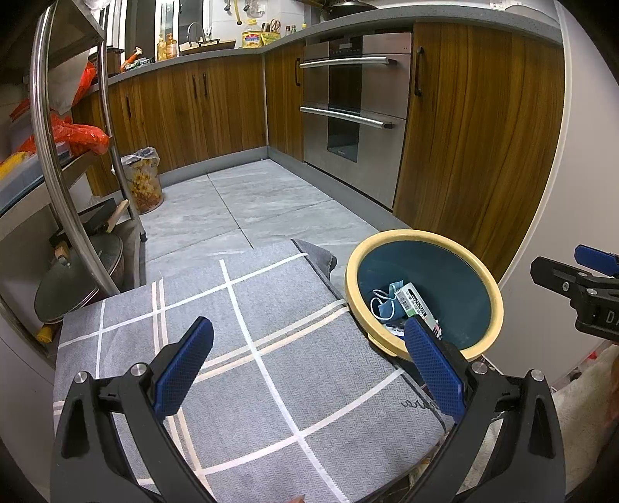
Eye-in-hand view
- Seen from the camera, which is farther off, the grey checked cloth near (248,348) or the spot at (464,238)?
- the spot at (464,238)
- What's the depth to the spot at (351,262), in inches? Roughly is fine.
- roughly 13 inches
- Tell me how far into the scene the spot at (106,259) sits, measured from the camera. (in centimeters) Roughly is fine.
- roughly 40 centimeters
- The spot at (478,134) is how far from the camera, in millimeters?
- roughly 394 millimeters
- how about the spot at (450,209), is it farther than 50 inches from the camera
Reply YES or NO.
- NO
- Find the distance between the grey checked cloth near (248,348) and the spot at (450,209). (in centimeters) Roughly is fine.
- roughly 59 centimeters
